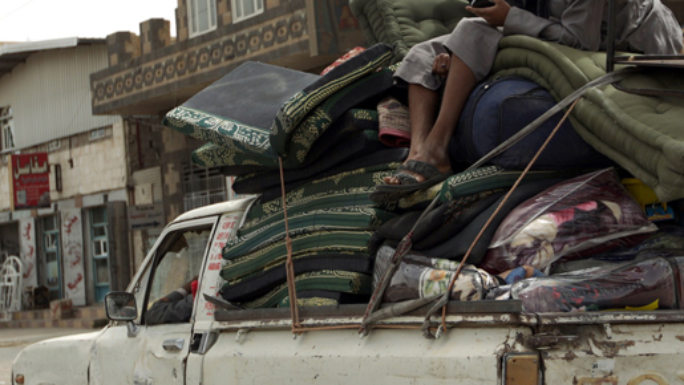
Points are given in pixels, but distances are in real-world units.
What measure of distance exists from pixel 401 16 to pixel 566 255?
1.81m

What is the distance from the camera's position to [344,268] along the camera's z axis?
4.97 meters

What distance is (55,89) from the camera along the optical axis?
122 feet

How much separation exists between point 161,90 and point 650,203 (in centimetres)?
2261

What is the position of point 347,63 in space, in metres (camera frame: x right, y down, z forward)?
(0.02, -0.55, 5.24)

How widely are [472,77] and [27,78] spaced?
35739 millimetres

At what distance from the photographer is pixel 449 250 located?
4.52 m

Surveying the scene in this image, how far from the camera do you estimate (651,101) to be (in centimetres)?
433

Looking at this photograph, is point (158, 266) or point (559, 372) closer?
point (559, 372)

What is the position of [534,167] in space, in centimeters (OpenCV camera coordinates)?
(73, -9, 458)

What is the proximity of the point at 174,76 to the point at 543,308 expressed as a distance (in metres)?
22.8

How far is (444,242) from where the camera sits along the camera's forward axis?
15.1 feet

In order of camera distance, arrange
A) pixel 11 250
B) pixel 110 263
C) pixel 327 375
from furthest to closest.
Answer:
pixel 11 250 > pixel 110 263 > pixel 327 375

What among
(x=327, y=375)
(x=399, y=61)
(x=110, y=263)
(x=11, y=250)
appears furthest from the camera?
(x=11, y=250)

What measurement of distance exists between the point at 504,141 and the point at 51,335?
25193mm

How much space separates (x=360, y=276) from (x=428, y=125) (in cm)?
66

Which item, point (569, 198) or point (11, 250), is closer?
point (569, 198)

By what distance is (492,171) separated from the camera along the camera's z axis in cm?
458

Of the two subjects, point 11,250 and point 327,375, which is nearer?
point 327,375

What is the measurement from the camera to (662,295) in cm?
417

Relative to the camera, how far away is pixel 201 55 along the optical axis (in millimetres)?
25307

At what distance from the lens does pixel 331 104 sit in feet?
16.8

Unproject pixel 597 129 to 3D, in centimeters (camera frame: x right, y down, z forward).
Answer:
(92, -23, 436)
